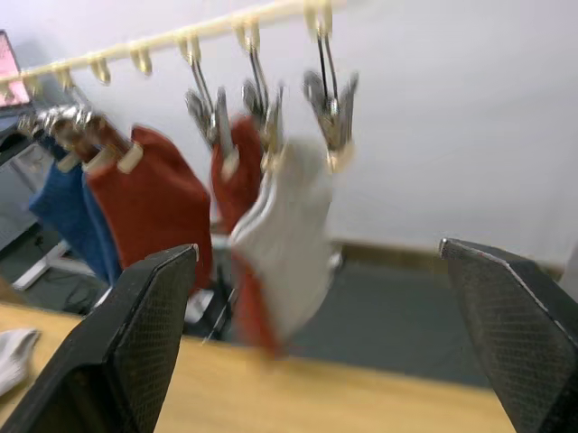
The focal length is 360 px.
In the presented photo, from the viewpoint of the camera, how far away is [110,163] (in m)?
0.281

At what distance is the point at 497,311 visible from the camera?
0.078 metres

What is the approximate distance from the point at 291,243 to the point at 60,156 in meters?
0.205

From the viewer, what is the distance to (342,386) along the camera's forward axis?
0.293 m

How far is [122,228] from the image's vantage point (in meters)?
0.306

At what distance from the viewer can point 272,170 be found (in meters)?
0.233

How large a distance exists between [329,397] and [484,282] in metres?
0.244

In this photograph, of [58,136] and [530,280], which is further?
[58,136]

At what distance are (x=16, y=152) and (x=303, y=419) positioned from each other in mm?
1032

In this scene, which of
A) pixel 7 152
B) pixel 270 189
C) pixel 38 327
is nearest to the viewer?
pixel 270 189

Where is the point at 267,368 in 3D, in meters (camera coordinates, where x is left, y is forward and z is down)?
(0.019, 0.313, 0.137)

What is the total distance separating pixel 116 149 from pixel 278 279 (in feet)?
0.542

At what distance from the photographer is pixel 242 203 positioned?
0.817 ft

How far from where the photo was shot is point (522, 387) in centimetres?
7.0

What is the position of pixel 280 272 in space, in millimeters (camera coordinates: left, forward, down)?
(7, 279, 46)

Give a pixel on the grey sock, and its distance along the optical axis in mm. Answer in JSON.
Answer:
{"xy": [289, 226], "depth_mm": 264}

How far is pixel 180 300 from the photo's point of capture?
0.298 feet

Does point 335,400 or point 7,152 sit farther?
point 7,152
